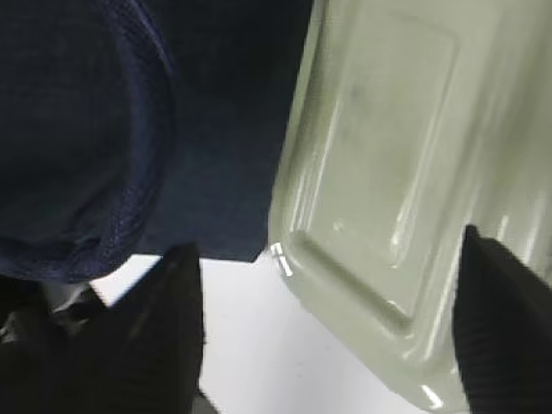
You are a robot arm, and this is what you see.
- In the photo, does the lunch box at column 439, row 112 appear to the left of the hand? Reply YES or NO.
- NO
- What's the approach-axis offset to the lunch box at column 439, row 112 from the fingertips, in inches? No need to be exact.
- 2 inches or so.
